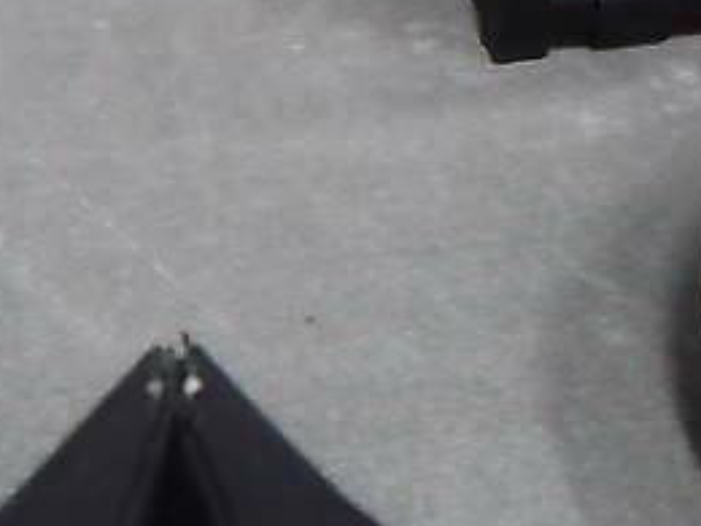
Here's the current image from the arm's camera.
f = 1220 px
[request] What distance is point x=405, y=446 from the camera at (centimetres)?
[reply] Around 26cm.
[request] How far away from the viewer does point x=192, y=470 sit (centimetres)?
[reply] It's about 10cm away.
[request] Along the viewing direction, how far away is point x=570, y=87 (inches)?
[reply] That's 14in.
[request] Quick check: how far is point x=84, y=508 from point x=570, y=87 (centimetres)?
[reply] About 28cm.
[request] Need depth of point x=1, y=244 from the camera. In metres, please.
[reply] The camera is 0.29m from point x=1, y=244.
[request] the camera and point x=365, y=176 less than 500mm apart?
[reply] yes
